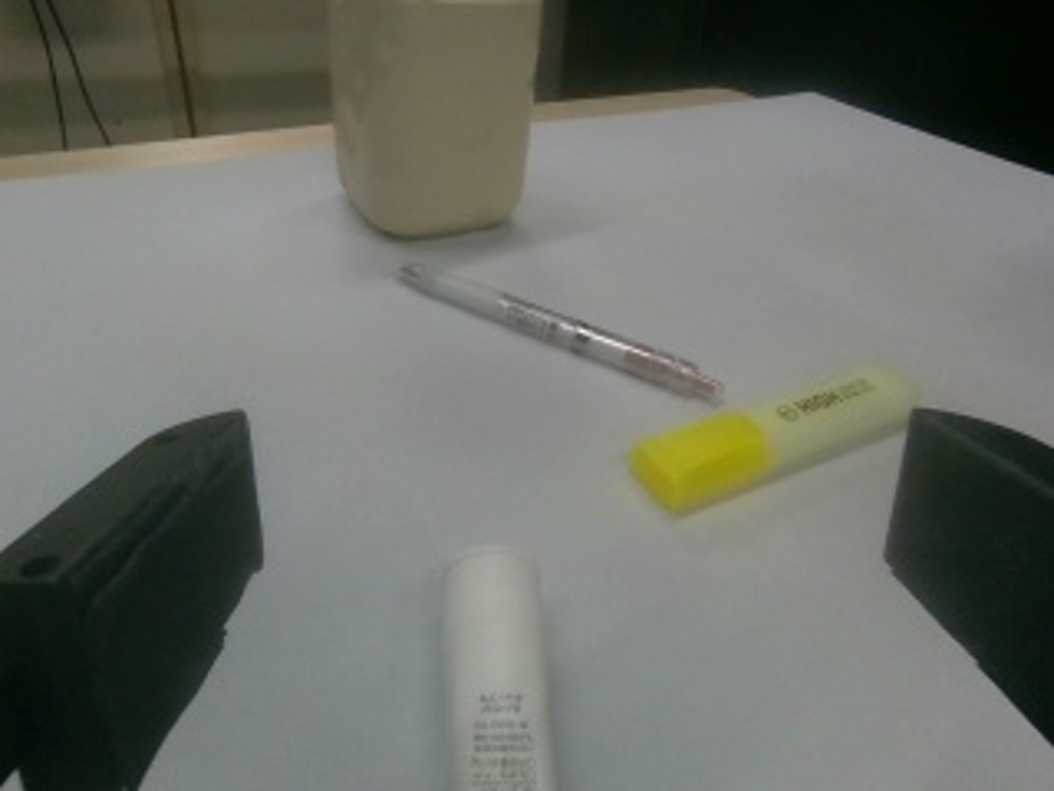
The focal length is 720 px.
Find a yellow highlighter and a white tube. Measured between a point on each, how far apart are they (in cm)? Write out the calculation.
Yellow highlighter: pixel (716, 456), depth ≈ 22.4 cm
White tube: pixel (492, 621), depth ≈ 15.7 cm
Gap in the image plane ≈ 7.5 cm
Depth gap = 22.4 - 15.7 = 6.7 cm
Distance = sqrt(gap in the image plane^2 + depth gap^2) = sqrt(7.5^2 + 6.7^2) = 10.1 cm
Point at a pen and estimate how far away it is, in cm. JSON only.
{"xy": [558, 331], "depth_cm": 28.4}
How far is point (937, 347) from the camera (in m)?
0.315
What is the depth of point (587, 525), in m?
0.215
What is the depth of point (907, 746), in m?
0.167
